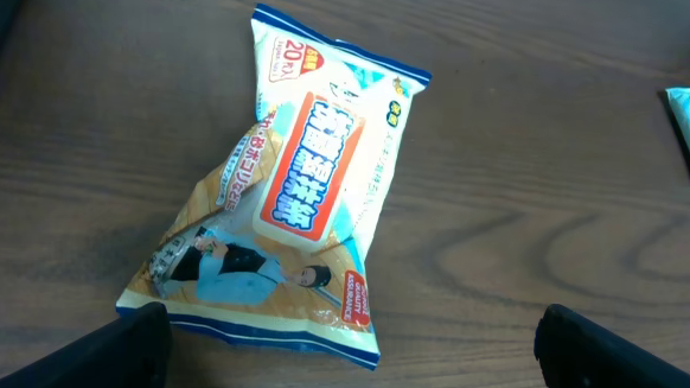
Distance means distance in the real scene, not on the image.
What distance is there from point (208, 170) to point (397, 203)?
135mm

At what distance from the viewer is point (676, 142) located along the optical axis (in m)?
0.410

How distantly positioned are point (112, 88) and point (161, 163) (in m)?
0.066

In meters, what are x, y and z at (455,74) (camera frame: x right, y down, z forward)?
(0.105, -0.113, 0.361)

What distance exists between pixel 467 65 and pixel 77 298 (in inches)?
14.09

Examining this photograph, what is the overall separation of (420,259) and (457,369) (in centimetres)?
7.4

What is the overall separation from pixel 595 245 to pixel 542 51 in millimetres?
221

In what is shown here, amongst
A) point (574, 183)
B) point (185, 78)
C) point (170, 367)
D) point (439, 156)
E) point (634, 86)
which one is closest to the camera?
point (170, 367)

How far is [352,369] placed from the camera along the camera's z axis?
0.752 feet

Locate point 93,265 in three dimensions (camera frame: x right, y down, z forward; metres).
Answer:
(-0.140, 0.040, 0.215)

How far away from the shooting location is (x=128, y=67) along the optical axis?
271mm

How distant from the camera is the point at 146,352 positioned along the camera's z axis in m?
0.087

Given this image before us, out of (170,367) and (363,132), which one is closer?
(170,367)

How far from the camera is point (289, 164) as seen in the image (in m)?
0.225

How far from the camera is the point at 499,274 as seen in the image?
0.929 feet

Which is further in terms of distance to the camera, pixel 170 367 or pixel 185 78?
pixel 185 78

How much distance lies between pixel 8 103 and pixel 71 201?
78 millimetres

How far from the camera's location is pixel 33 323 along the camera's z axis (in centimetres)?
19.7

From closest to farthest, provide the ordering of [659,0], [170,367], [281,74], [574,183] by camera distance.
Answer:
[170,367]
[281,74]
[574,183]
[659,0]

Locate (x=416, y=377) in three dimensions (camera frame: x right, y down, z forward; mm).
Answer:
(44, 113, 237)

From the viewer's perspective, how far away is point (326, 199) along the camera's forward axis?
0.760ft

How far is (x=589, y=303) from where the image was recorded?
29.5cm

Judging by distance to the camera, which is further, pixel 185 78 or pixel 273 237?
pixel 185 78
